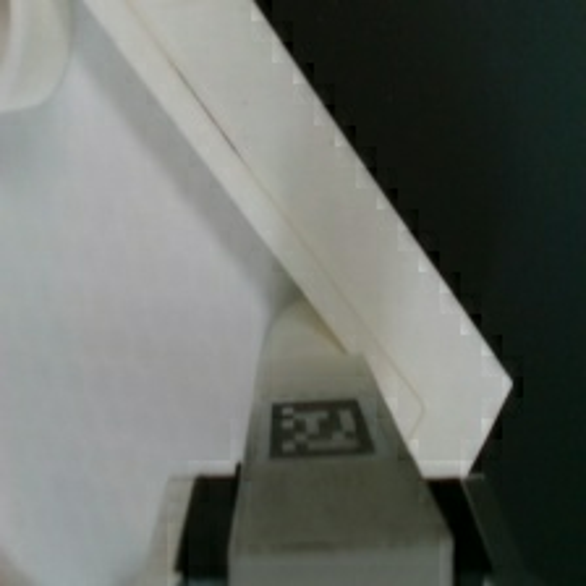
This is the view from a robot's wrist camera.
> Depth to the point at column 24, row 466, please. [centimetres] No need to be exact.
16 centimeters.
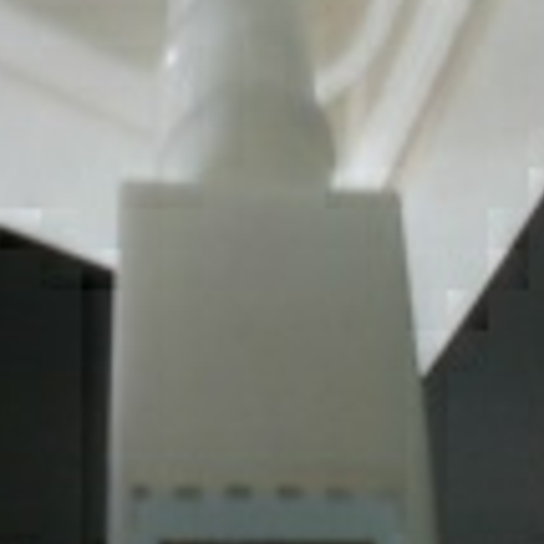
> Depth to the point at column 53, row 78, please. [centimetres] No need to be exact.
12 centimeters.
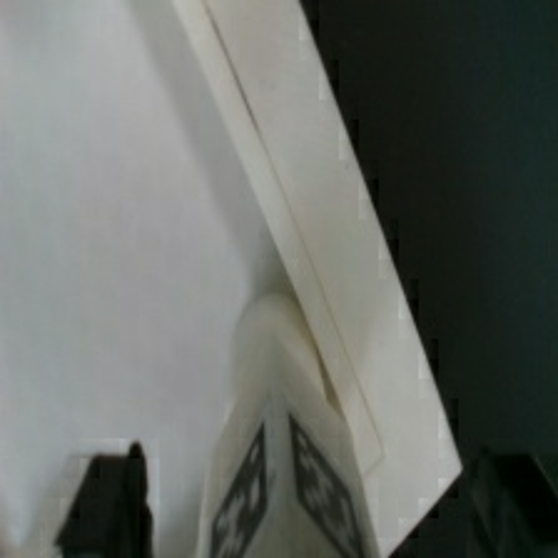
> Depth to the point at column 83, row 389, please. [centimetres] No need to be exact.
15 centimeters.
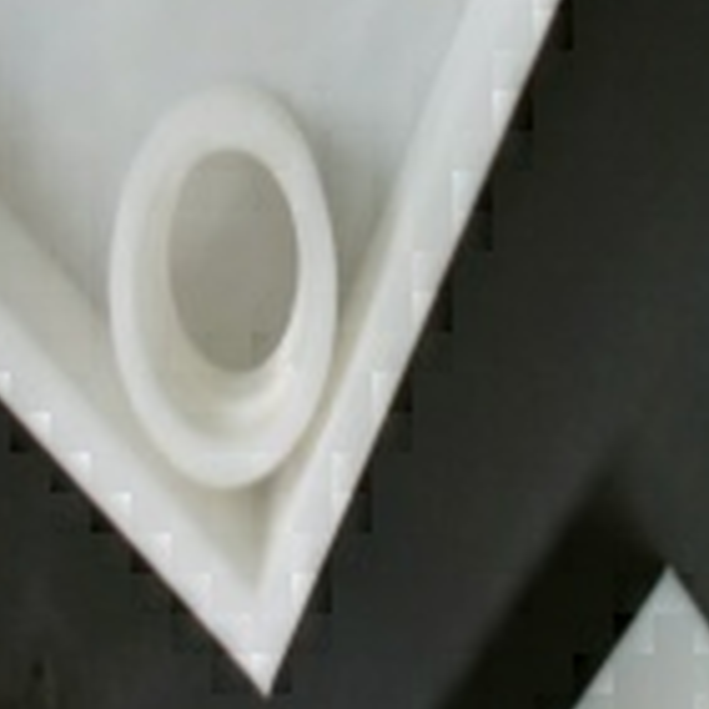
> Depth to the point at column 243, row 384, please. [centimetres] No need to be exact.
13 centimeters.
